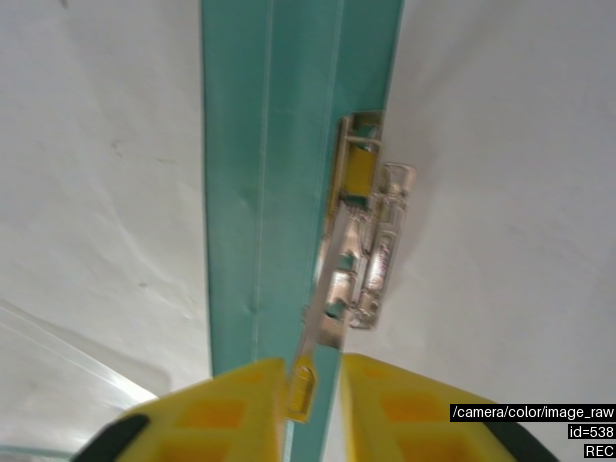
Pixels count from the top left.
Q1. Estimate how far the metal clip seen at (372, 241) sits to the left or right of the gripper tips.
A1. Roughly 2.3 cm right for the metal clip seen at (372, 241).

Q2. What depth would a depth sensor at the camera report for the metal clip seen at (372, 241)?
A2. I'd estimate 14.0 cm.

